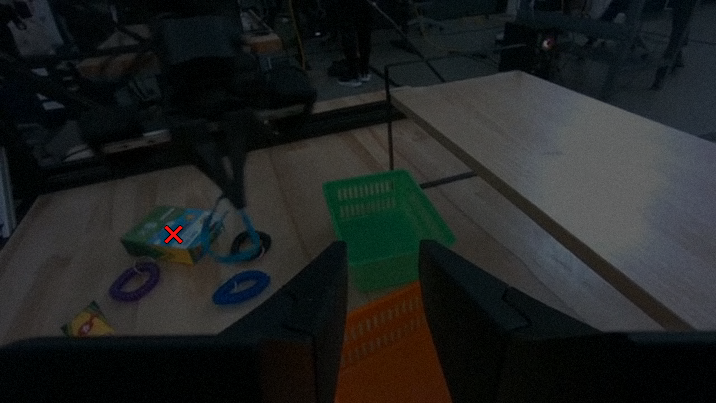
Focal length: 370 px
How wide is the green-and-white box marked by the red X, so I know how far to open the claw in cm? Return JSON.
{"estimate_cm": 11.2}
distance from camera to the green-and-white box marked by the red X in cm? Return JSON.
{"estimate_cm": 43.9}
